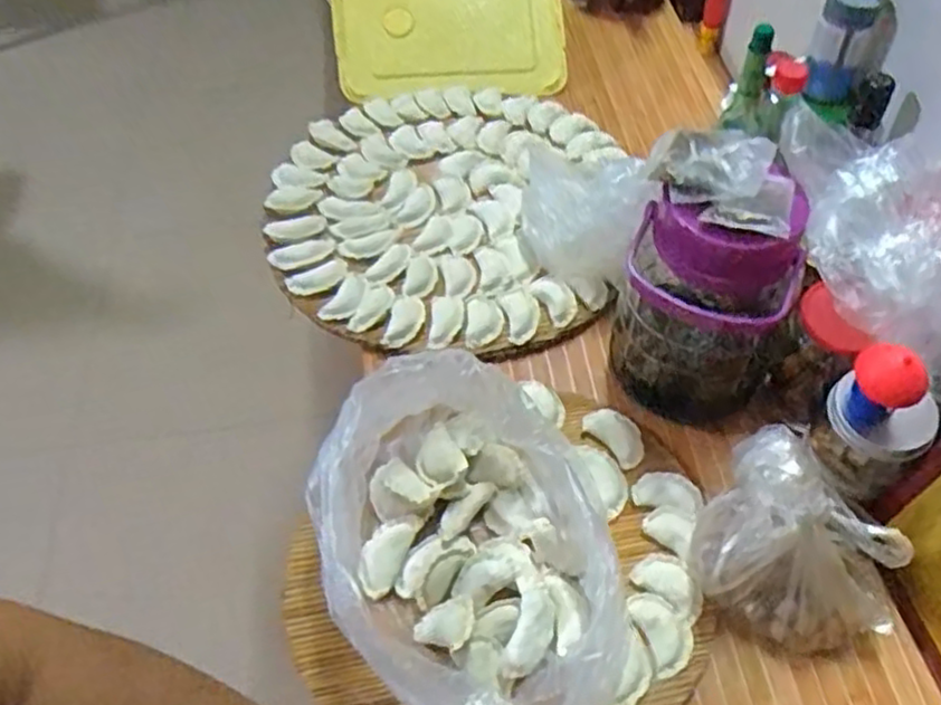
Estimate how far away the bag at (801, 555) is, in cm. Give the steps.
Edges: (731, 463), (892, 626)
Physical size ≈ 18.5 cm
Size in pixels = √((892 − 731)² + (626 − 463)²) = 229 px
Focal length ≈ 780 px
Depth = focal length × physical size / size in pixels = 780 × 18.5 / 229 = 63.0 cm
